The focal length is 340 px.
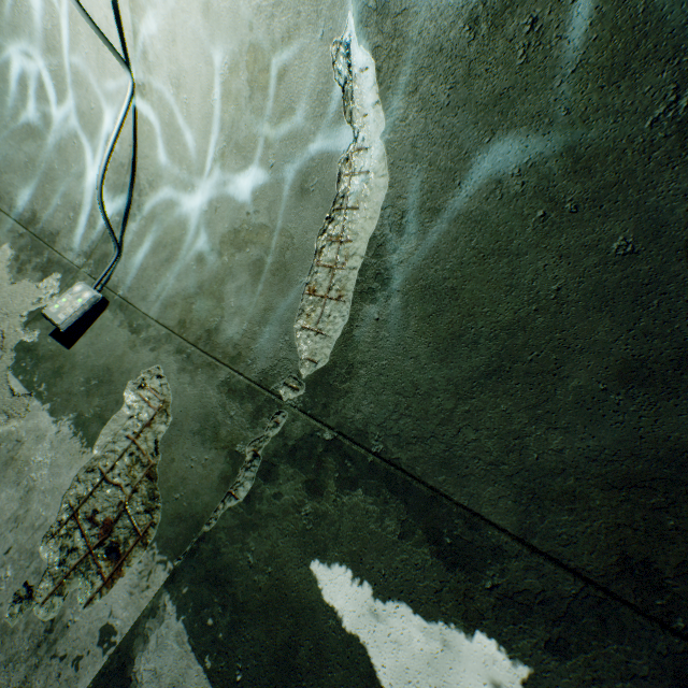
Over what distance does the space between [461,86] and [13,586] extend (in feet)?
10.7

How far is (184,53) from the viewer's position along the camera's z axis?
229 cm

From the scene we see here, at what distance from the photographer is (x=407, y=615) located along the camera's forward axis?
3.57 ft

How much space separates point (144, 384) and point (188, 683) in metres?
1.70

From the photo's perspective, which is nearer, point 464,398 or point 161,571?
point 464,398

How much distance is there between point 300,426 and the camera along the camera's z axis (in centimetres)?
167

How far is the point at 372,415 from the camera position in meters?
1.48

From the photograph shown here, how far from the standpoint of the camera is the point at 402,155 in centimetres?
152

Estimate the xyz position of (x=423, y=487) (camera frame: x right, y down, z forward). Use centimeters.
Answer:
(29, 52, 125)

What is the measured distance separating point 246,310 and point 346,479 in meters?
1.28

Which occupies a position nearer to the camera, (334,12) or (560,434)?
(560,434)

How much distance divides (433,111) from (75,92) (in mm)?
3312

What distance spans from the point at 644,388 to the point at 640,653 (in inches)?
25.6

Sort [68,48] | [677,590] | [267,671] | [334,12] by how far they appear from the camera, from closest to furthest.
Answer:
[677,590] → [267,671] → [334,12] → [68,48]

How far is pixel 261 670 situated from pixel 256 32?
293 centimetres

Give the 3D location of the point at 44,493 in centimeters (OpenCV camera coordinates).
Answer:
(-188, 94, 216)

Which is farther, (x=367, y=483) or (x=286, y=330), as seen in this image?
(x=286, y=330)

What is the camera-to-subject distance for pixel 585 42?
3.40 ft

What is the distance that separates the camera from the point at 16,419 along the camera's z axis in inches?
101

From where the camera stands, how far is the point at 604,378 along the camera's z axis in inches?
40.8

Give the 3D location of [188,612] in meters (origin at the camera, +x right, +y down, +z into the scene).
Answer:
(-0.64, 1.11, 1.42)

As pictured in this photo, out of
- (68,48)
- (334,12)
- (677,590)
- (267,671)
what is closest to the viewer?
(677,590)

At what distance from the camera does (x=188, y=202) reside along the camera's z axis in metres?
2.69
